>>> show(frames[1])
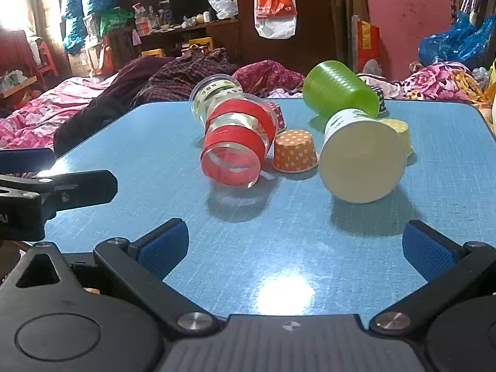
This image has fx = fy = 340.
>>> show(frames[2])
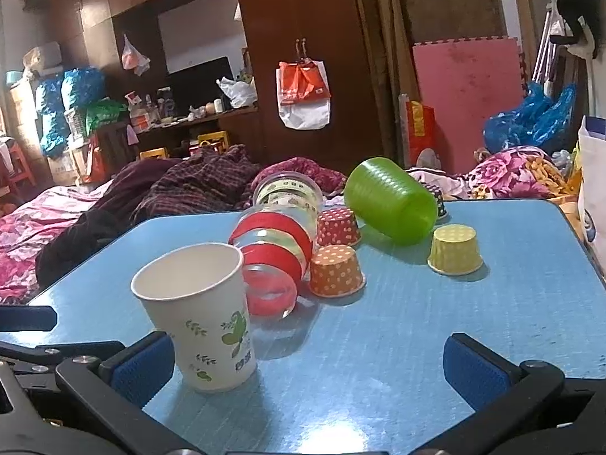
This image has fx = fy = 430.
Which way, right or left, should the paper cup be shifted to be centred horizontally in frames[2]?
right
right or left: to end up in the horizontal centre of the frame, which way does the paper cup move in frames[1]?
left
